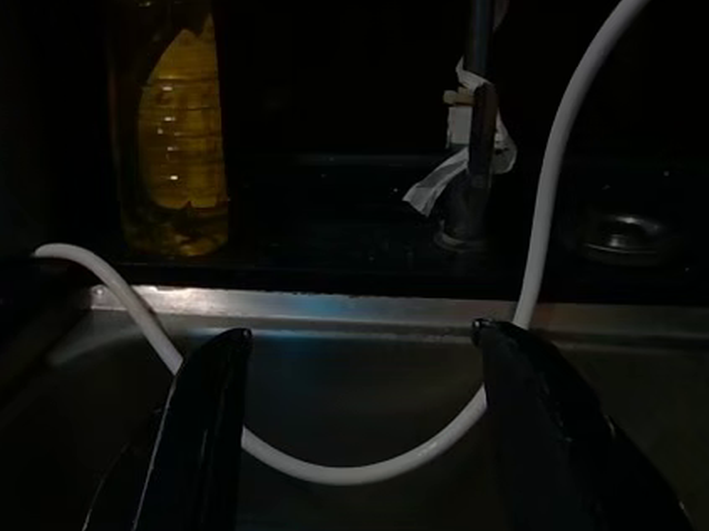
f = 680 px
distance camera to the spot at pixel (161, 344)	17 inches
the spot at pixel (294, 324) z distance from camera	17 inches
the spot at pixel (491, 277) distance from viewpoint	17 inches
